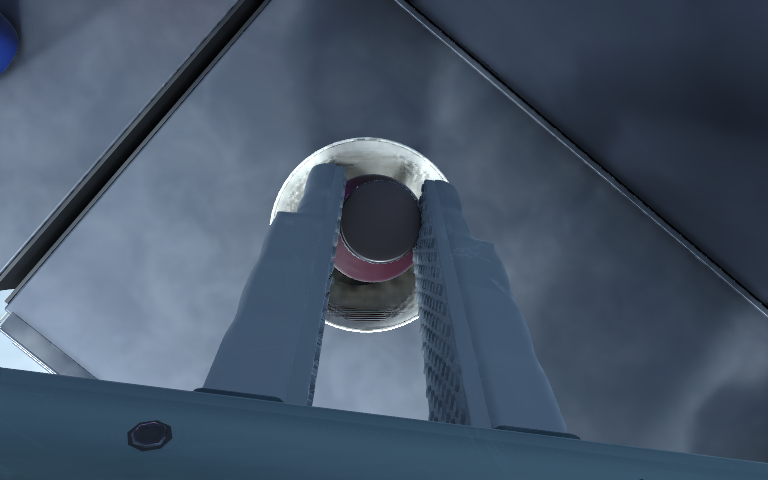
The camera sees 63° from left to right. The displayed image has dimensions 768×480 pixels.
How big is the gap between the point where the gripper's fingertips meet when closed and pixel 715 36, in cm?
15.1

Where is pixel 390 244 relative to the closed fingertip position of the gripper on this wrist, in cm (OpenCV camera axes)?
(0.3, 1.3, -1.7)

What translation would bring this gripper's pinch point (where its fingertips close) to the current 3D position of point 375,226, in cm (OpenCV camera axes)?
(-0.1, 0.7, -1.8)

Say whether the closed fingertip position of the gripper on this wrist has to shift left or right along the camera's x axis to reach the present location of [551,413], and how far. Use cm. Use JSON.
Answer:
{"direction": "right", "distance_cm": 2.9}

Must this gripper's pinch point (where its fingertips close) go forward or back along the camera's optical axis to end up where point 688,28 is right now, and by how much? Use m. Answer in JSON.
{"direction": "forward", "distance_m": 0.041}

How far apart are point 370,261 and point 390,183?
2.5 cm

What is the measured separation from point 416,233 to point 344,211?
2.3 cm

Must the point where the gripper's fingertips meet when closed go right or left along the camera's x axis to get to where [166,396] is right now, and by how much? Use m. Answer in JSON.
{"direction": "left", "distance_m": 0.025}

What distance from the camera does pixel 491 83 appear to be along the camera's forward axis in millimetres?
405

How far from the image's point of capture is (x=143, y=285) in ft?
1.271

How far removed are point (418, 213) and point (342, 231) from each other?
0.079ft

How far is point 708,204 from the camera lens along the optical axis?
0.361m

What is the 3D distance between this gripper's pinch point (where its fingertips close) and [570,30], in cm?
16.6

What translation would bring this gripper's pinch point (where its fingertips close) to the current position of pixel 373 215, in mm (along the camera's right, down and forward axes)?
(-2, 4, -17)

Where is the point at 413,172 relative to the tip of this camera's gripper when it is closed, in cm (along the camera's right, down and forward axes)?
(1.6, -2.2, 10.1)

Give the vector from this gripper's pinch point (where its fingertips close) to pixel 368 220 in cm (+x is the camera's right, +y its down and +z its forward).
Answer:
(-0.3, 0.5, -1.8)

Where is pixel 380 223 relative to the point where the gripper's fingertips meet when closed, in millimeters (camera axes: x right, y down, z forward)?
(0, 6, -17)

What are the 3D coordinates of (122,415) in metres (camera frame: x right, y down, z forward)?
(-0.030, 0.020, 0.072)

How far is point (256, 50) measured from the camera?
39.6 centimetres

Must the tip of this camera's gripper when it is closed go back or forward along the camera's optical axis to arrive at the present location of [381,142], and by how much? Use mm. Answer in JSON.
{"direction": "forward", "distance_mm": 82}
